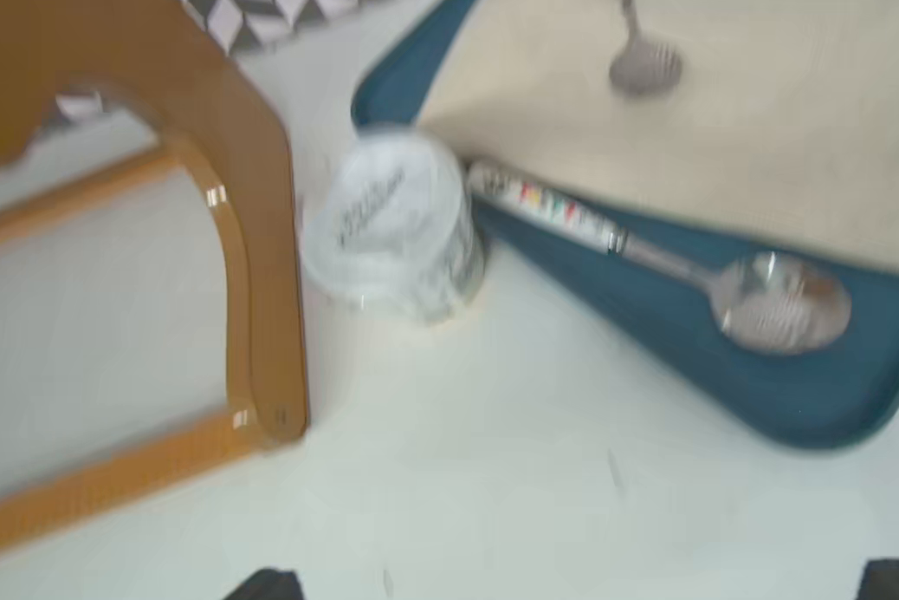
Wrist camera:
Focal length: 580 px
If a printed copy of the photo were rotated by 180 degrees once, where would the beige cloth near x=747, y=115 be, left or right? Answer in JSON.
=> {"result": "left"}
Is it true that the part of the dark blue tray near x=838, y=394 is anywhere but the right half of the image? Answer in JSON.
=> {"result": "no"}
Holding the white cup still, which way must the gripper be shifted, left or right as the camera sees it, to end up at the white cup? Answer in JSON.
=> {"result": "left"}
